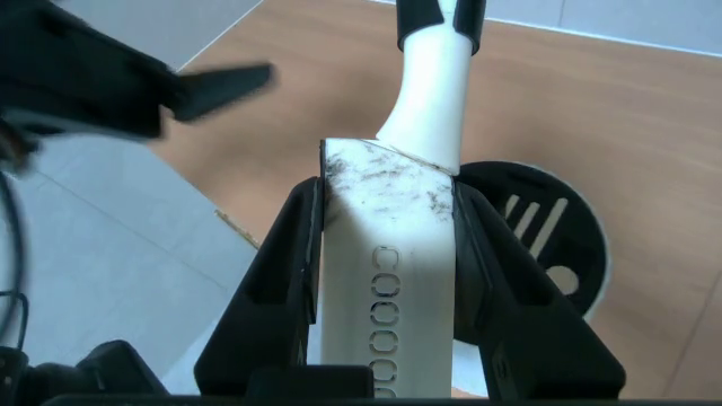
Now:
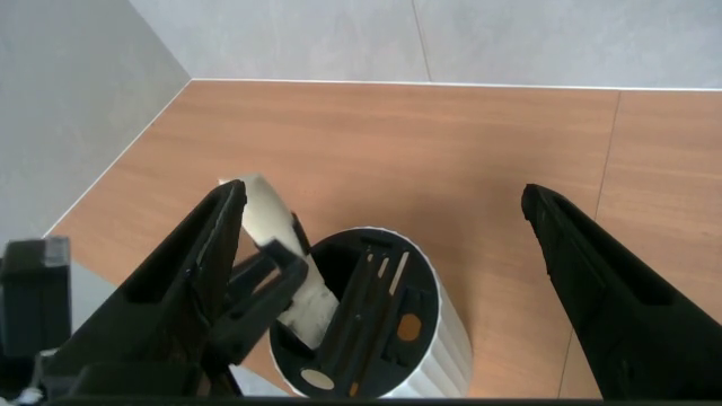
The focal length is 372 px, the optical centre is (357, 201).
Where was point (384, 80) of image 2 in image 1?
[501, 17]
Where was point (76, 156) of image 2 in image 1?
[159, 43]
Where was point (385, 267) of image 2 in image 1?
[533, 215]
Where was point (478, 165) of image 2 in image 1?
[604, 130]
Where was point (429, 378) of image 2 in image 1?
hidden
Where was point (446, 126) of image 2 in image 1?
[569, 81]
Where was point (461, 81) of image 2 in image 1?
[598, 33]
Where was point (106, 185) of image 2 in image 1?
hidden
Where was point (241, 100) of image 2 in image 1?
[334, 15]
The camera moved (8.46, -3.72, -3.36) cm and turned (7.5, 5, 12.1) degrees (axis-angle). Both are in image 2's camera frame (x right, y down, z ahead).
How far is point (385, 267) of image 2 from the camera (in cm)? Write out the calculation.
In image 1: (533, 215)
Lens distortion: small
Corrected for the turn = (533, 215) rotated by (-7.5, -5, -12.1) degrees = (500, 230)
Disparity in x = 500 − 385 = 115 px
Pixels from centre = 500 − 357 = 143 px
Depth = (focal length × move right − pixels from centre × move ahead) ÷ disparity = (372 × 8.46 − 143 × (-3.36)) ÷ 115 = (3147.12 − (-480.48)) ÷ 115 = 3627.6 ÷ 115 = 31.5 cm
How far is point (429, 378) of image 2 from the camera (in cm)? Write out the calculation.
In image 1: hidden, so can't triangulate
Depth ≈ 27.3 cm
